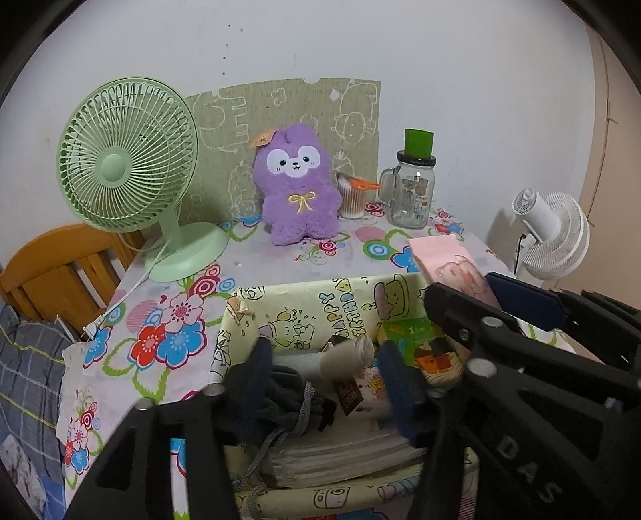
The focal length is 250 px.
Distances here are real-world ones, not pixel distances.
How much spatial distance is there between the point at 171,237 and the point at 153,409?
0.38m

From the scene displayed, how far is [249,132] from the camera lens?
39.5cm

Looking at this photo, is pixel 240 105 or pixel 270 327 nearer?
pixel 270 327

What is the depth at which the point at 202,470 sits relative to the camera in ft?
0.13

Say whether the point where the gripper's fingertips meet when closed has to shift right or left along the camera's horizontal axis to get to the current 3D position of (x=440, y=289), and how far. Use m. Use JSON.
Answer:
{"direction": "right", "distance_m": 0.054}

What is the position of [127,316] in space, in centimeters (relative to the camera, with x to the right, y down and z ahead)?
(-30.1, 5.7, 28.9)

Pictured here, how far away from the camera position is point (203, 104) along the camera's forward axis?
0.33 m

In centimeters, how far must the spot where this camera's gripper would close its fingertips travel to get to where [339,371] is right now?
5.1

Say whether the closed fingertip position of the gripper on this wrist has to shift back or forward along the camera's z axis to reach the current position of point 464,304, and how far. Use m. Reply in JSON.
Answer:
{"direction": "back", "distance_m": 0.041}

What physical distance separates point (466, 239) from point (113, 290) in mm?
854

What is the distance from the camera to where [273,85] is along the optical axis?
0.34m

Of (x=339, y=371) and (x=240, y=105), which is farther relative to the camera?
(x=240, y=105)

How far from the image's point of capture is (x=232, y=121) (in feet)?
1.22

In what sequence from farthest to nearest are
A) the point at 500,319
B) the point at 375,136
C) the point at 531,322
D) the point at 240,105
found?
the point at 375,136 > the point at 240,105 > the point at 531,322 > the point at 500,319

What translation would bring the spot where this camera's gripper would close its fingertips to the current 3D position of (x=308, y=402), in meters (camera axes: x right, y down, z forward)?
(-0.009, 0.045, 0.017)

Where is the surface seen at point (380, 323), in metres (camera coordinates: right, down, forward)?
(0.051, 0.038, 0.211)

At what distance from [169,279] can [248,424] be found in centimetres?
36.1

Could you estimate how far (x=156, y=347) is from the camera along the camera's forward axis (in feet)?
0.83

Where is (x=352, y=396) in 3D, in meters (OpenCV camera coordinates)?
(0.021, 0.083, 0.161)

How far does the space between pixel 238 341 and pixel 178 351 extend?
0.465 feet

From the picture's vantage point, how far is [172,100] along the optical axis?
7.34 inches

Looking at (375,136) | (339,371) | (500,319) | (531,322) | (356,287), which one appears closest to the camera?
(500,319)

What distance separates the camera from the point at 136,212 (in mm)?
242

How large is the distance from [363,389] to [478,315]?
106 millimetres

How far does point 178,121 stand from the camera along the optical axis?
0.21 metres

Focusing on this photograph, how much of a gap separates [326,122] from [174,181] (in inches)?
12.25
